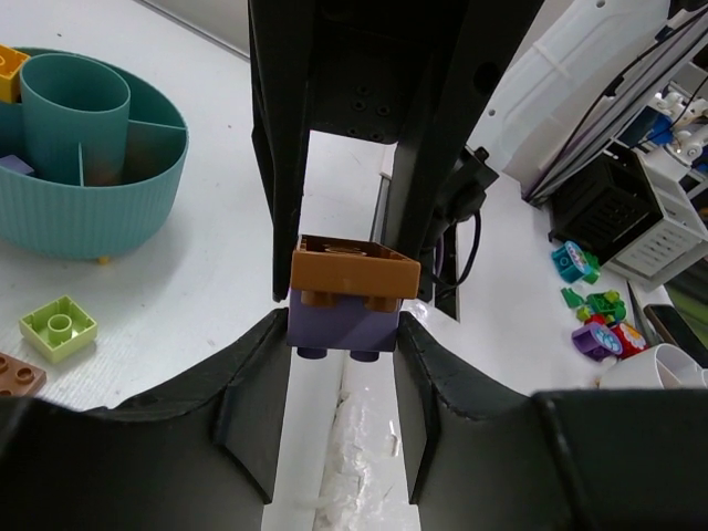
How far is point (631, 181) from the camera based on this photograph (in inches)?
28.38

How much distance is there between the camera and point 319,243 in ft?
0.489

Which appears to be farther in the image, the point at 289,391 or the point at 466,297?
the point at 466,297

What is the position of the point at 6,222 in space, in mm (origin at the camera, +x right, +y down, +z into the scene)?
(-231, -32, 282)

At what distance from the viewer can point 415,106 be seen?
0.470 ft

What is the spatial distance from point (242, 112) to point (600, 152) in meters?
0.574

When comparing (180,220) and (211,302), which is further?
(180,220)

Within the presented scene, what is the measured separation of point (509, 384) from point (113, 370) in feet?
1.270

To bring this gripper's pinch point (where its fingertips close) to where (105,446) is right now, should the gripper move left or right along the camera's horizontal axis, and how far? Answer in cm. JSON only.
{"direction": "left", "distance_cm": 2.0}

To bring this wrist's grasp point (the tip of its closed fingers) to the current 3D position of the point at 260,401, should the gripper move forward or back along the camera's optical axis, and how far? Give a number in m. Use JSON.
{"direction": "back", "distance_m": 0.052}

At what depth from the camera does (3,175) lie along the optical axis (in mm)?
252

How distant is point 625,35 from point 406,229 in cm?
36.7

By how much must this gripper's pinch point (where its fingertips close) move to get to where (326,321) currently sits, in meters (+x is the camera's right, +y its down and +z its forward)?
(-0.003, -0.002, -0.024)

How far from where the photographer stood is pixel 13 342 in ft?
0.928

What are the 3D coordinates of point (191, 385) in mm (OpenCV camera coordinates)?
(-32, 22, 83)

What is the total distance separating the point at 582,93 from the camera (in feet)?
2.242

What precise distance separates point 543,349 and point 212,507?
1.818ft

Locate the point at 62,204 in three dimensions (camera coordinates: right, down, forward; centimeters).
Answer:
(-18.6, -4.3, 27.0)

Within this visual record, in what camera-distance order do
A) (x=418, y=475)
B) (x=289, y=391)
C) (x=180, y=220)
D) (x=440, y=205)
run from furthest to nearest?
(x=440, y=205) > (x=180, y=220) > (x=289, y=391) > (x=418, y=475)

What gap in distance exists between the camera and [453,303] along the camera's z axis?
52.2 cm

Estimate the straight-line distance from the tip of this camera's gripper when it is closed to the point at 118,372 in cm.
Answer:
22.9

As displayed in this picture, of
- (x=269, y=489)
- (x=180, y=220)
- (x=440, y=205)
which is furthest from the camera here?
(x=440, y=205)

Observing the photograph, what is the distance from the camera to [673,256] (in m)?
0.724

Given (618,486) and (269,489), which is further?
(269,489)

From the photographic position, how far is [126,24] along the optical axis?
0.558m

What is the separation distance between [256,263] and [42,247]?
17.1 cm

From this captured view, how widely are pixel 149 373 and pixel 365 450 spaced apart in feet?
0.579
